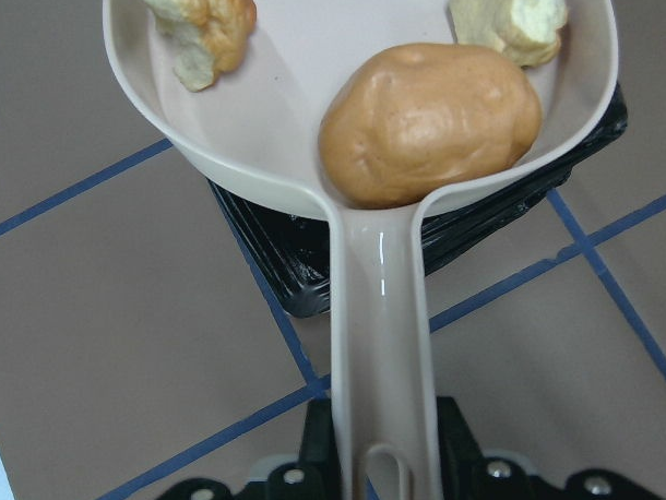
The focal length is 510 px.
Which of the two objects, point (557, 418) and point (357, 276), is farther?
point (557, 418)

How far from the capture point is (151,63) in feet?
0.696

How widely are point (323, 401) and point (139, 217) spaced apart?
1.033 ft

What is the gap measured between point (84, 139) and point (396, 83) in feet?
1.090

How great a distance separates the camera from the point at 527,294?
38.5 centimetres

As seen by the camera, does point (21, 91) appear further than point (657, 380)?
Yes

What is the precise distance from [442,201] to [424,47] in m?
0.081

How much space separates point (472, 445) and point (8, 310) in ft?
1.336

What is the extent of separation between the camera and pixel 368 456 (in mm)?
140

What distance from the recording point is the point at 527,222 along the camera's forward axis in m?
0.396

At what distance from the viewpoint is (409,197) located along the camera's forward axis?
0.674ft

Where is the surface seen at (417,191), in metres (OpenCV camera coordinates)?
(0.034, -0.024, 0.204)

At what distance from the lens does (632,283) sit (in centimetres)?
38.2

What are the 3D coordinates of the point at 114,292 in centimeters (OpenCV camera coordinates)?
(-17.4, 3.3, 40.6)

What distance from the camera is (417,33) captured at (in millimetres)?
232

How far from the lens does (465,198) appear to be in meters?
0.179

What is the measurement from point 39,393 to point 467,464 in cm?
38.0

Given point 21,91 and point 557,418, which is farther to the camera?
point 21,91

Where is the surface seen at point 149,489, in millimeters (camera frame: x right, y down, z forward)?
(-134, 175, 371)

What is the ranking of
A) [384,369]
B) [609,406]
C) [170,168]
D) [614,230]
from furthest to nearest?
[170,168] → [614,230] → [609,406] → [384,369]

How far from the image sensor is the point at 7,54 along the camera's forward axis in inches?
18.15

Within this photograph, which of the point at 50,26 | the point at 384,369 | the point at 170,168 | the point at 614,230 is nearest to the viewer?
the point at 384,369

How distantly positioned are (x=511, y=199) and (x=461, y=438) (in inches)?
8.20
